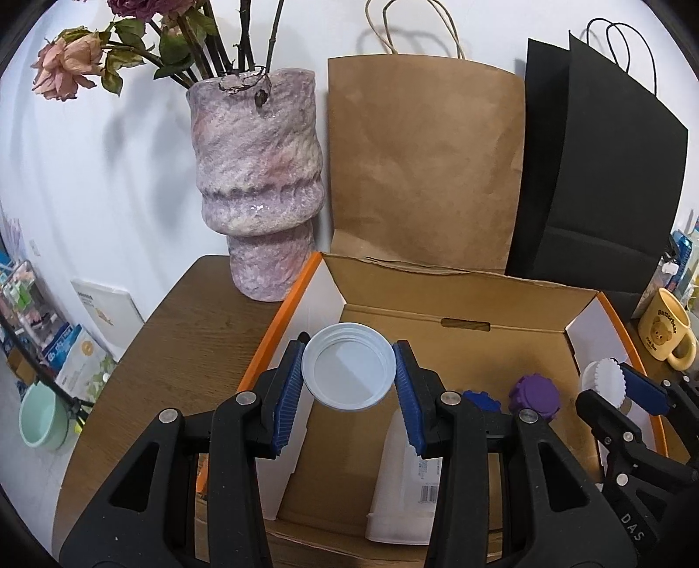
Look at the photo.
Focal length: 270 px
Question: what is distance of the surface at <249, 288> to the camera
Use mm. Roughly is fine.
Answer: 286 millimeters

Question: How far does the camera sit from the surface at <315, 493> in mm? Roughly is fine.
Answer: 138 millimeters

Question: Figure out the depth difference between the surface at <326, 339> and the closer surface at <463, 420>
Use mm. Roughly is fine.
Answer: 52 millimeters

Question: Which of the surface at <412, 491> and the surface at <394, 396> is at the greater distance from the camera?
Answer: the surface at <394, 396>

